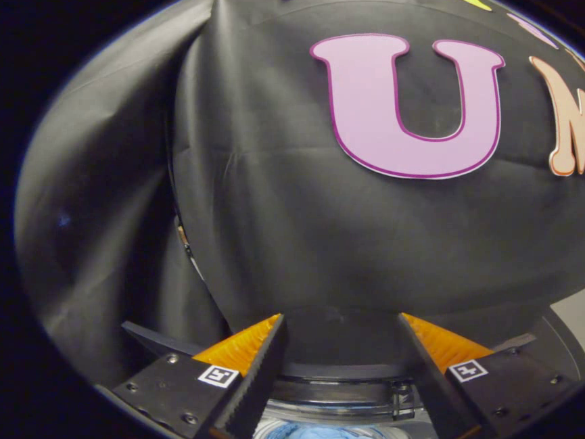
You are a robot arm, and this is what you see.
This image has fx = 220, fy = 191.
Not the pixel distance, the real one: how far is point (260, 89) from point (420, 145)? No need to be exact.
27 centimeters

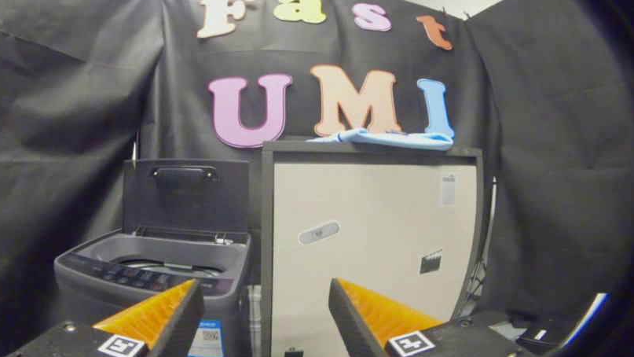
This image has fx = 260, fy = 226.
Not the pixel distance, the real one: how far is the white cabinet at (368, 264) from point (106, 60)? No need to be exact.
94 centimeters

